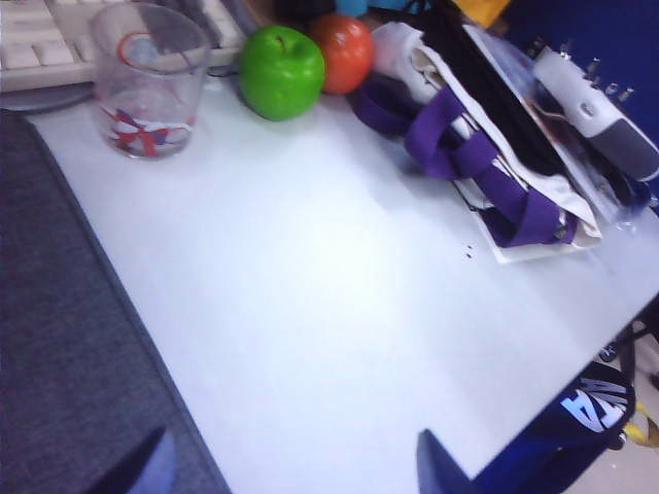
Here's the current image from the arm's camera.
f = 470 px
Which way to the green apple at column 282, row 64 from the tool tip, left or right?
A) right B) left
B) left
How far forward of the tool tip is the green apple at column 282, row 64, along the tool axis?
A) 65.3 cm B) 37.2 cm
B) 37.2 cm
